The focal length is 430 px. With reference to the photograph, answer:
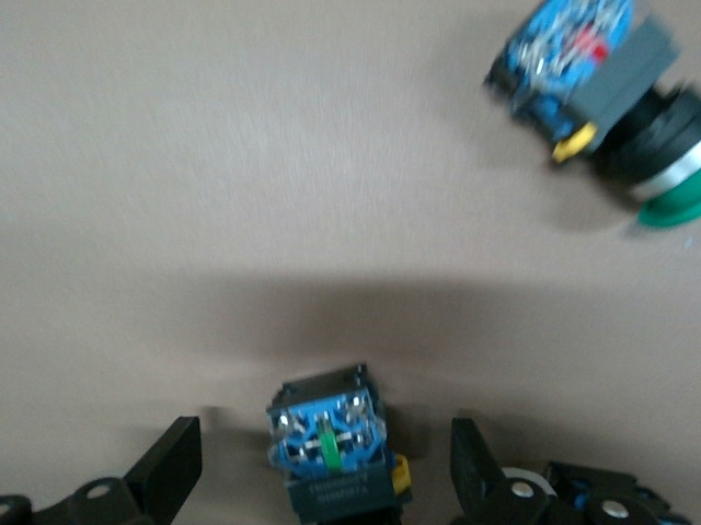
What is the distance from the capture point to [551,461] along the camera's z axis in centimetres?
16.1

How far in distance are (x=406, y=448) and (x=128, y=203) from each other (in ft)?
0.451

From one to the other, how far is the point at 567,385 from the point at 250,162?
0.470 ft

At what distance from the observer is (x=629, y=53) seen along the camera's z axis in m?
0.118

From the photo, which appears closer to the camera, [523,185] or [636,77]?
[636,77]

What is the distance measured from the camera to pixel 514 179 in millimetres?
152

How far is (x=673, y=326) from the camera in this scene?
0.512ft

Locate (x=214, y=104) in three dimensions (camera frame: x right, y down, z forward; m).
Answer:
(-0.050, -0.058, 0.150)

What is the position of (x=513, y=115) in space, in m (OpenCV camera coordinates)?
(0.056, -0.053, 0.148)

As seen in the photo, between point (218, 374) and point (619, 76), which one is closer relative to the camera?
point (619, 76)

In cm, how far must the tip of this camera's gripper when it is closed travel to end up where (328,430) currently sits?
3.3

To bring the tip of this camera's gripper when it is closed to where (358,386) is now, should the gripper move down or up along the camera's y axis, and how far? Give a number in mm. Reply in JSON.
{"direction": "up", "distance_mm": 23}

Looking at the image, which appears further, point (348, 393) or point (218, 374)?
point (218, 374)

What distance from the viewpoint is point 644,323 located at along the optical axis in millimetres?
156

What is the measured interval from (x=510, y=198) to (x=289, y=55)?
94 mm

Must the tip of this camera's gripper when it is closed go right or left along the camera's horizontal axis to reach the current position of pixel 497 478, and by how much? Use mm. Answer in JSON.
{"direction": "right", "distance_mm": 49}

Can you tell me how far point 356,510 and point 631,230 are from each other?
0.449ft

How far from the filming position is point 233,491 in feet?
0.533

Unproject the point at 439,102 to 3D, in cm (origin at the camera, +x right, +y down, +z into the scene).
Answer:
(3.0, -5.9, 15.0)

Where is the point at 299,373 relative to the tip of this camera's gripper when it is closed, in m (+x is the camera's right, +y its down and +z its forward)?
(-0.010, -0.023, -0.006)

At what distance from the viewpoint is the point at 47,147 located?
0.498 ft

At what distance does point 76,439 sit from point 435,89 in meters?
0.187

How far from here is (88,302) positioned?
15.6 centimetres

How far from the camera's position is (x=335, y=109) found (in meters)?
0.150

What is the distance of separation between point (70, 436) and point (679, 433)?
23.1cm
